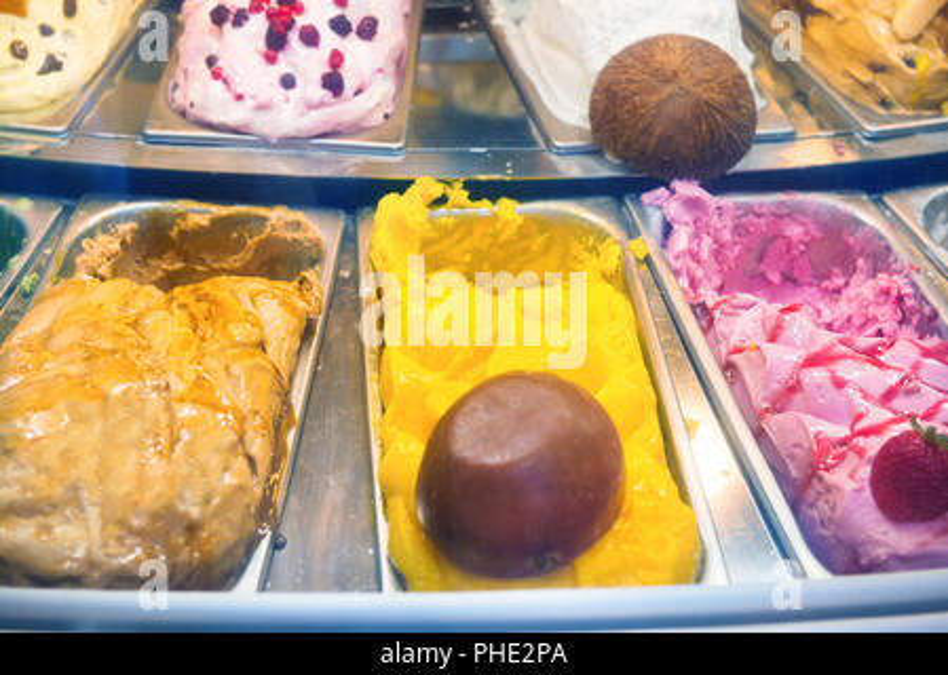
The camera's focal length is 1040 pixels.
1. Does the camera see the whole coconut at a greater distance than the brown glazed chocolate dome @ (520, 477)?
yes
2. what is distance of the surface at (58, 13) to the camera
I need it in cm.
76.7 cm
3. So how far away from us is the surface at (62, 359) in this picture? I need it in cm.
53.9 cm
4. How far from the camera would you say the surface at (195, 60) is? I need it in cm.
74.0 cm
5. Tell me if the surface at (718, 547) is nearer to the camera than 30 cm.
no
